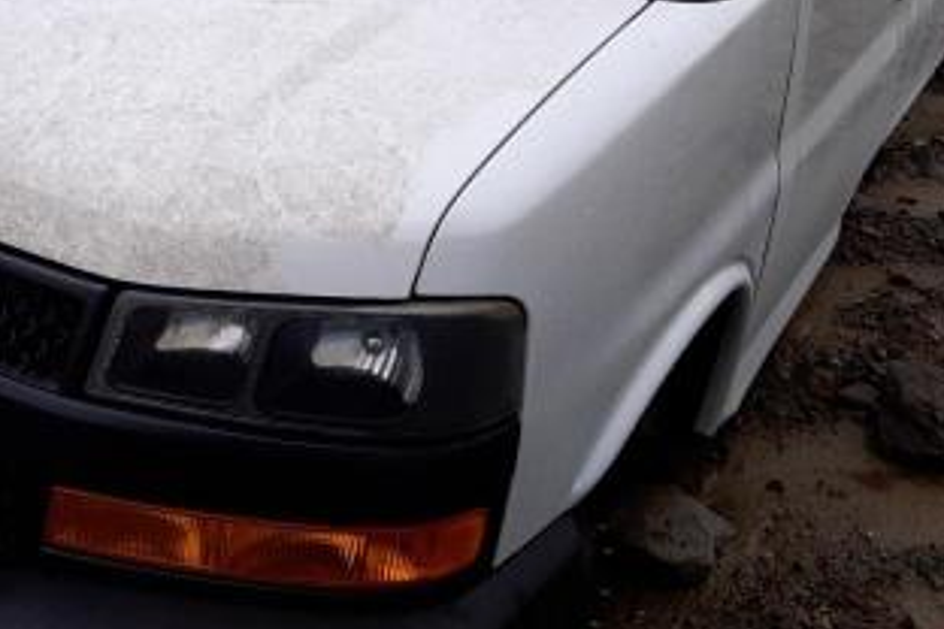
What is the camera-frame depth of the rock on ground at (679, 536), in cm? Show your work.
Edges: (615, 535), (729, 535)
Real size across the line of sight ≈ 22.1 cm
Apparent size = 729 - 615 = 114 px
Focal length ≈ 1650 px
Distance from the camera = focal length · real size / apparent size = 1650 · 22.1 / 114 = 319.9 cm
